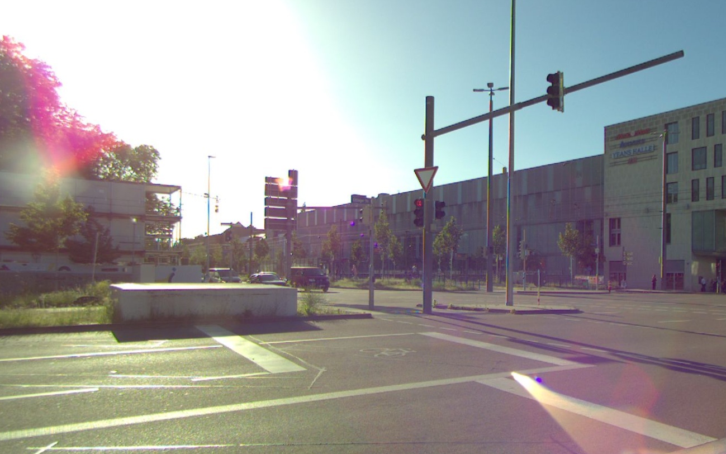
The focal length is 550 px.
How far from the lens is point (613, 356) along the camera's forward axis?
328 inches

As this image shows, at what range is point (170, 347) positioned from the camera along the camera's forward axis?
28.7ft

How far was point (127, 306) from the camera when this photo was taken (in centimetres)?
1200

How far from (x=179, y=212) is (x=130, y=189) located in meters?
4.13

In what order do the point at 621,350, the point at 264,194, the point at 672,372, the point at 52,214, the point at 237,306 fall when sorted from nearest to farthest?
the point at 672,372, the point at 621,350, the point at 237,306, the point at 52,214, the point at 264,194

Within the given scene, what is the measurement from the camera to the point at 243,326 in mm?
11232

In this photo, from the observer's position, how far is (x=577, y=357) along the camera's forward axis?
8301 mm

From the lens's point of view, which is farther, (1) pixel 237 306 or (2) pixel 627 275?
(2) pixel 627 275

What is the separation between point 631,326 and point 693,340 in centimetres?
225

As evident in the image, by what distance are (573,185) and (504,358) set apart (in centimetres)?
7446

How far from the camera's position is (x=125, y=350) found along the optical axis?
842 centimetres

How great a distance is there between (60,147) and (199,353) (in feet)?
168

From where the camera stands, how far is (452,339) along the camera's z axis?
9.92 metres

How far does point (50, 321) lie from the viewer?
11123 millimetres

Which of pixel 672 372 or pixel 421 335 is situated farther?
pixel 421 335

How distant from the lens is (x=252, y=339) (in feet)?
32.3

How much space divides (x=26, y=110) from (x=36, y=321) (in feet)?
151

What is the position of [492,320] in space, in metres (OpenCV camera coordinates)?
(3.16, 2.20, 13.13)

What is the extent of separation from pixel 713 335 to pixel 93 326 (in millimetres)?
12758

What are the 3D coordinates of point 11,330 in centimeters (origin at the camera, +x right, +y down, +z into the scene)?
(-637, 183, 1039)

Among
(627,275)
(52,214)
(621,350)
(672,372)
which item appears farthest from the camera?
(627,275)

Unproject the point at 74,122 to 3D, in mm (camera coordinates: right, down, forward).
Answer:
(-26548, -9162, 53598)

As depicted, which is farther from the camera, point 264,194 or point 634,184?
point 634,184
